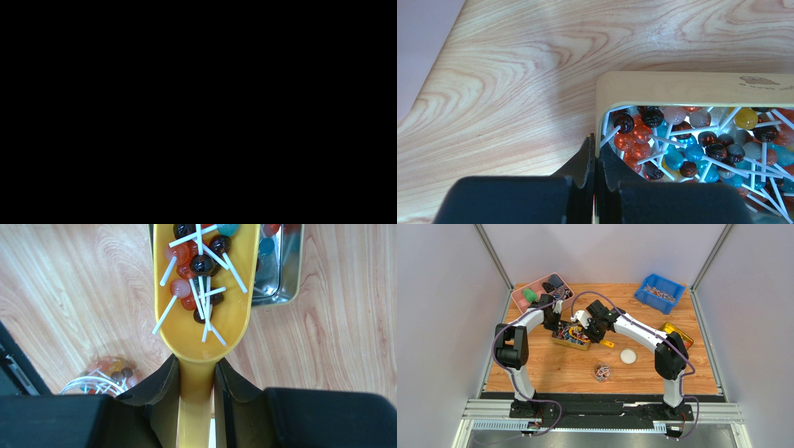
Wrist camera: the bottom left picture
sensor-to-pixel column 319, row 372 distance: 26.9 centimetres
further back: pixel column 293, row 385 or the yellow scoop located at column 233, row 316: pixel column 293, row 385
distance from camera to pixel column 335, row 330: 25.0 centimetres
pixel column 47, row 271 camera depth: 22.7 centimetres
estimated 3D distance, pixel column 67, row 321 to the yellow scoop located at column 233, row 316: 21.6 centimetres
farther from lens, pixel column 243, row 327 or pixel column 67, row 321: pixel column 67, row 321
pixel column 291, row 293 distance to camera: 23.2 centimetres
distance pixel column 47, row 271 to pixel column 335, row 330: 35.3 centimetres
